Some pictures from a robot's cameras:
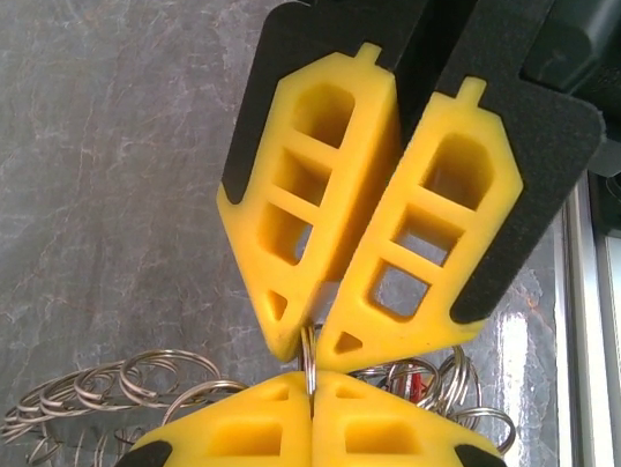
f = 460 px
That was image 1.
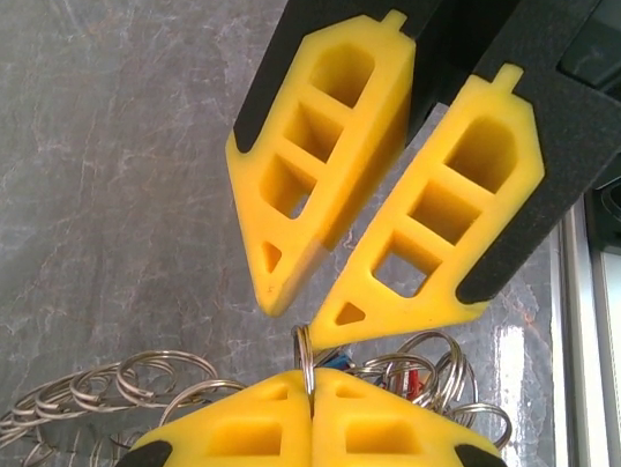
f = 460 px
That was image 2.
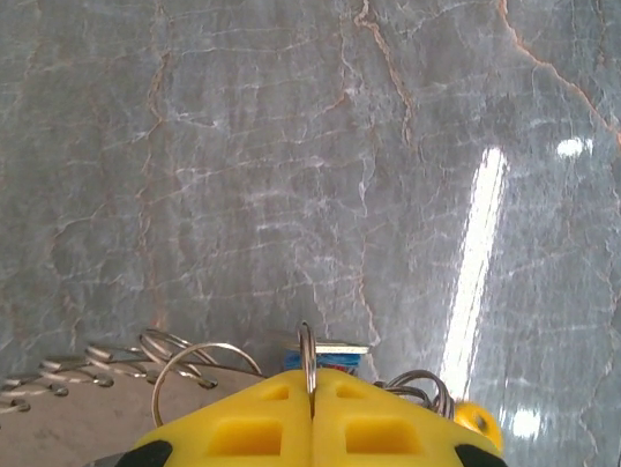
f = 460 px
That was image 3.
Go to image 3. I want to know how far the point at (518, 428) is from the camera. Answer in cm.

Approximately 18.1 cm.

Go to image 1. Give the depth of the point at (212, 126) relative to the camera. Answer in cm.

The depth is 36.9 cm.

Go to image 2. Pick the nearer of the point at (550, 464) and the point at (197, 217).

Pretty sure it's the point at (550, 464).

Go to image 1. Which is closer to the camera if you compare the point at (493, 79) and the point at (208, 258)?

The point at (493, 79) is nearer the lens.

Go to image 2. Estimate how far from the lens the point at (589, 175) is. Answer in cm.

Roughly 7.3 cm.

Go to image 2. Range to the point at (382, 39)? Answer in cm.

Roughly 8.2 cm from the viewpoint.

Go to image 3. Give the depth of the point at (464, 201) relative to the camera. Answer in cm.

Approximately 19.3 cm.

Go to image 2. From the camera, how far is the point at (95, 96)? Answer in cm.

Close to 39.9 cm.

